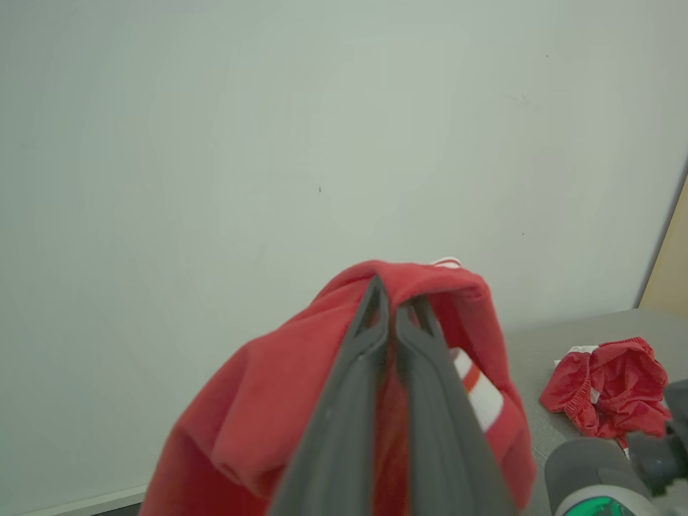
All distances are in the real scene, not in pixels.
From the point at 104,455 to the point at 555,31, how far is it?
1.142 m

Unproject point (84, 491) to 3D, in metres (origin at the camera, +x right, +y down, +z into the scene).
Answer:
(-0.417, 0.375, 0.563)

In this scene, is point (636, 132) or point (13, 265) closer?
point (13, 265)

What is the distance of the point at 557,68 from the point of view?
2.315 ft

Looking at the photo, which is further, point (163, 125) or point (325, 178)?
point (325, 178)

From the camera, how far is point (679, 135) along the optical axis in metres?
0.999

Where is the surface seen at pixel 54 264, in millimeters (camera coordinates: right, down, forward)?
(-368, 8, 474)

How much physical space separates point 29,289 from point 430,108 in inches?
25.86

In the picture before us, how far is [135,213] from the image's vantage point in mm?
496

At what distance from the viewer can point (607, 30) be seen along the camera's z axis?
724 millimetres

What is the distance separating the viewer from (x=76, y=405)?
52.8 cm

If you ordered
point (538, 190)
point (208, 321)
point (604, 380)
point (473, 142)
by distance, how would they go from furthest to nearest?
point (538, 190), point (473, 142), point (208, 321), point (604, 380)

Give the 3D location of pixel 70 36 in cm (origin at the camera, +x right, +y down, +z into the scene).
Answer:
(-30.9, -25.0, 41.8)

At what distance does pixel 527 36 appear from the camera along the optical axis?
652 mm

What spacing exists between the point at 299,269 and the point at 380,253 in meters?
0.160

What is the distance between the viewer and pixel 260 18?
48.6 centimetres

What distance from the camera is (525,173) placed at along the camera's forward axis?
2.529 ft

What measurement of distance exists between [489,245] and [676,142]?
0.868 metres

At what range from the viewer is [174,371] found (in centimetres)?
57.4

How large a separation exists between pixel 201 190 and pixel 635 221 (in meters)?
1.308

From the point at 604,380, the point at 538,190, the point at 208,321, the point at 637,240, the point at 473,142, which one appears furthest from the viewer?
the point at 637,240

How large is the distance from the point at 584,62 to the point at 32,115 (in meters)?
0.994

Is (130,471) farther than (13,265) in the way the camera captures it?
Yes
